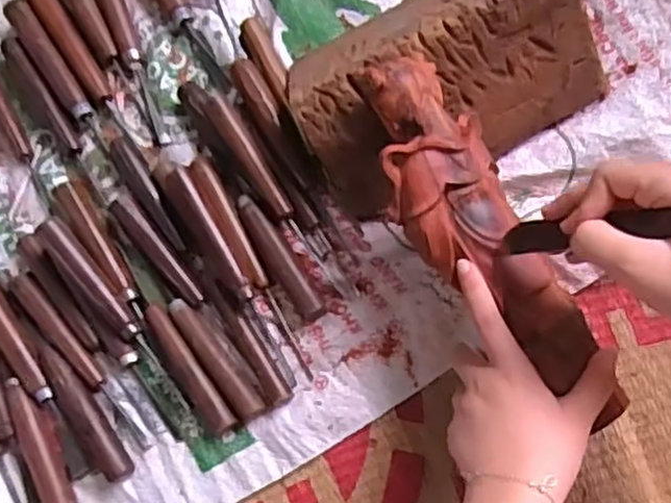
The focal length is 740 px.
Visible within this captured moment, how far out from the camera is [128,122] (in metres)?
0.631

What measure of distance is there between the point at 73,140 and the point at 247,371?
23.4 cm

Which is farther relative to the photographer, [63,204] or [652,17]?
[63,204]

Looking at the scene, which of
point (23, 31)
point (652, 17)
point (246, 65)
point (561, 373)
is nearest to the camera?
point (561, 373)

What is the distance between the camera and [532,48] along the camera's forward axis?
0.504 meters

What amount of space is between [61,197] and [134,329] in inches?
4.75

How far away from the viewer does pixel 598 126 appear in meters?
0.518

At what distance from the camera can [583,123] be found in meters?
0.525

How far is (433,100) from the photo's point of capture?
0.478m

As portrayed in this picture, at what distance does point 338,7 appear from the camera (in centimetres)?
59.3

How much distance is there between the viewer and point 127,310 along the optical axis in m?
0.597

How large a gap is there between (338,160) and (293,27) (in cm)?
13.1

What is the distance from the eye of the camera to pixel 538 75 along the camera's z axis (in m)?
0.514

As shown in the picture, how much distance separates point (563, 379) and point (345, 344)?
186 mm

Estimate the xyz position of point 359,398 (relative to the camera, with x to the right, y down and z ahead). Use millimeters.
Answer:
(20, 112, 557)

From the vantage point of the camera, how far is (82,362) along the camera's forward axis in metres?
0.616

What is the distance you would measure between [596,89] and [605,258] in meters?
0.211

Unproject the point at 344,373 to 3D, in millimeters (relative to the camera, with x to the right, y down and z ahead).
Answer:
(8, 93, 562)

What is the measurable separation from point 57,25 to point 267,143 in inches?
7.92

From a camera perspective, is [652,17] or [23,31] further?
[23,31]

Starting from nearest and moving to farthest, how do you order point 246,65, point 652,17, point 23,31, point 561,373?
point 561,373 → point 652,17 → point 246,65 → point 23,31

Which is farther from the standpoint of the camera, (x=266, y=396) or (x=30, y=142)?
(x=30, y=142)

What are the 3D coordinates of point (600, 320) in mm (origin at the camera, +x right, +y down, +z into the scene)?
(193, 50, 515)
